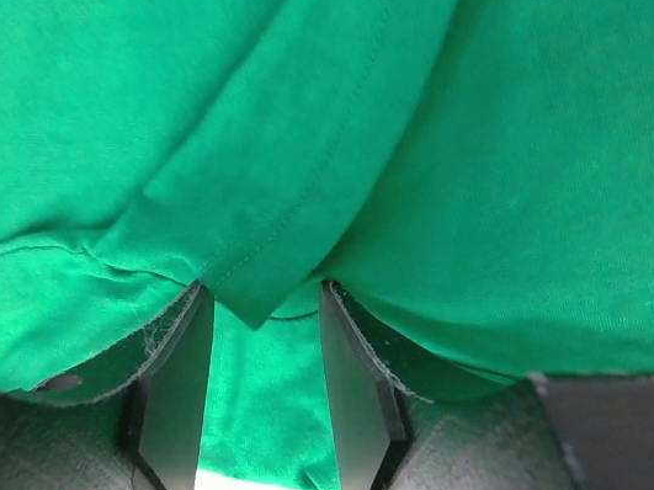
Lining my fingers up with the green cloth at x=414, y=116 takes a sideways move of 42 mm right.
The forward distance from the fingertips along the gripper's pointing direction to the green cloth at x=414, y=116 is 27 mm.
